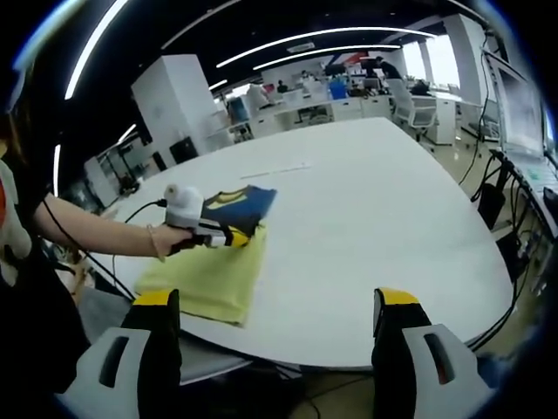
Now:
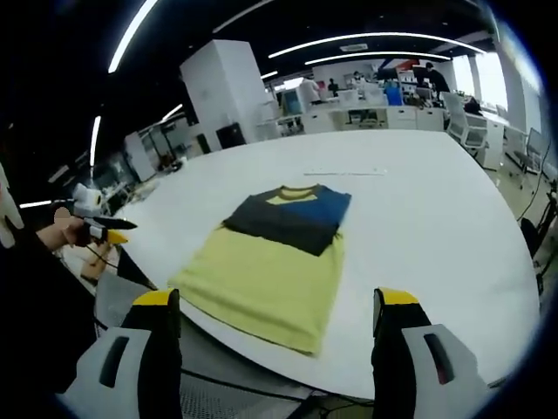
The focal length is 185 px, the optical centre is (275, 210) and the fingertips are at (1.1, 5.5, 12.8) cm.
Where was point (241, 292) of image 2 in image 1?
[188, 283]
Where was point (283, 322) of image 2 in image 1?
[219, 302]
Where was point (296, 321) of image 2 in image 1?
[227, 300]
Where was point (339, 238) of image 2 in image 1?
[261, 228]
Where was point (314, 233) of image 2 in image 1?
[241, 227]
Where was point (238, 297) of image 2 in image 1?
[187, 288]
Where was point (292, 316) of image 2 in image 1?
[224, 295]
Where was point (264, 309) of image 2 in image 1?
[204, 293]
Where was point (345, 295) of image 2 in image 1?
[266, 274]
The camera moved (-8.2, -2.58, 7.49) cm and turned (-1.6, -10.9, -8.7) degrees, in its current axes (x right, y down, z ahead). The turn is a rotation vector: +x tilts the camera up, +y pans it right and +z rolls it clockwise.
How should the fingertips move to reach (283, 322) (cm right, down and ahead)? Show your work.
Match in image 1: (219, 302)
Lens distortion: too large to triangulate
Depth ≈ 24.6 cm
Right of the camera ≈ 1.3 cm
Down from the camera ≈ 17.1 cm
Offset = (right, down, depth) − fingertips = (1.3, 17.1, 24.6) − (1.1, 5.5, 12.8) = (0.2, 11.6, 11.8) cm
Would the fingertips close on that exact spot? no
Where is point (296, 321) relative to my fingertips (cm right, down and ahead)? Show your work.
Match in image 1: (227, 300)
Lens distortion: too large to triangulate
Depth ≈ 24.2 cm
Right of the camera ≈ 3.1 cm
Down from the camera ≈ 16.8 cm
Offset = (right, down, depth) − fingertips = (3.1, 16.8, 24.2) − (1.1, 5.5, 12.8) = (2.0, 11.3, 11.4) cm
Would the fingertips close on that exact spot? no
